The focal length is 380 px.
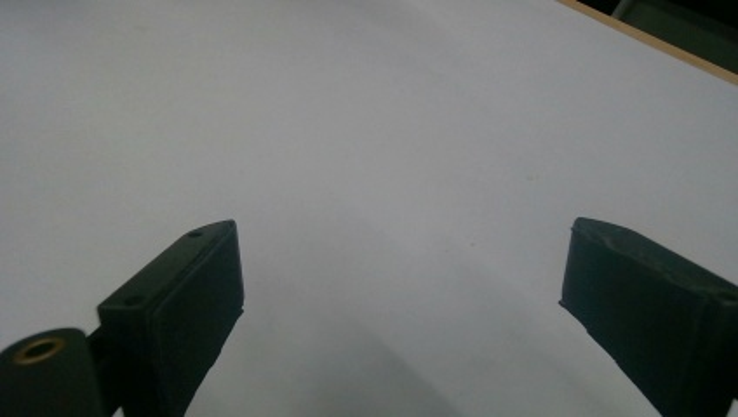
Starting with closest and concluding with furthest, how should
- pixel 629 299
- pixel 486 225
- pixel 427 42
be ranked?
pixel 629 299, pixel 486 225, pixel 427 42

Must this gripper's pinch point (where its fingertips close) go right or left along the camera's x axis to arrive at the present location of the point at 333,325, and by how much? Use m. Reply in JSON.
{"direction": "left", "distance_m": 0.021}

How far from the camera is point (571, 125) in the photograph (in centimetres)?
23.8

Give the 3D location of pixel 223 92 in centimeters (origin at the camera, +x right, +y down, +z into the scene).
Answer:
(-7.8, -6.2, 20.3)

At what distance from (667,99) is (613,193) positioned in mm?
139

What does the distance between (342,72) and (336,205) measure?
0.105 metres

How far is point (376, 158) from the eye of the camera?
19.1 cm

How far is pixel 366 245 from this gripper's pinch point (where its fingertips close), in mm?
48

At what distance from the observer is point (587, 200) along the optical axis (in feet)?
0.649

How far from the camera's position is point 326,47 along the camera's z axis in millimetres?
247

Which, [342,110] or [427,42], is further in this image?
[427,42]

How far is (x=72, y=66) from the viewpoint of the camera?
0.196m

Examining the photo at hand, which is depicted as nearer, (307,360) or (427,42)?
(307,360)

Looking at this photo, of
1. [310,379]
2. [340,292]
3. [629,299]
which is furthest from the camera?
[340,292]

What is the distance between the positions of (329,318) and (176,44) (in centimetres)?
19.0

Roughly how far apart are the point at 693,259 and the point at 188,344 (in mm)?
224

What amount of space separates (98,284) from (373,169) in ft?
0.395

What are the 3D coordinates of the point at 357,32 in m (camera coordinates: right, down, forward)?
(-0.008, -0.124, 0.266)

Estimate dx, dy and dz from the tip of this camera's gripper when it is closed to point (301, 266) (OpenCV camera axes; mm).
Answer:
(-35, 16, 36)

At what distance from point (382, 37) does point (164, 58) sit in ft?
0.463

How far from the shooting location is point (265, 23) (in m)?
0.253

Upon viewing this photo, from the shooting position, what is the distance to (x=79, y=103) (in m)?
0.181

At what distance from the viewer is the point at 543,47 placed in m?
0.300

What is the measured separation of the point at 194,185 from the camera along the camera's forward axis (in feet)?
0.535

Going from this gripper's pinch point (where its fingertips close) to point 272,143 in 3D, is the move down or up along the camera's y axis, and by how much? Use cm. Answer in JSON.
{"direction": "up", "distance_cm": 3.8}

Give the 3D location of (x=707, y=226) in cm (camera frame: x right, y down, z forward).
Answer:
(18.1, 1.0, 20.1)

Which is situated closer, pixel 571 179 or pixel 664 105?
pixel 571 179
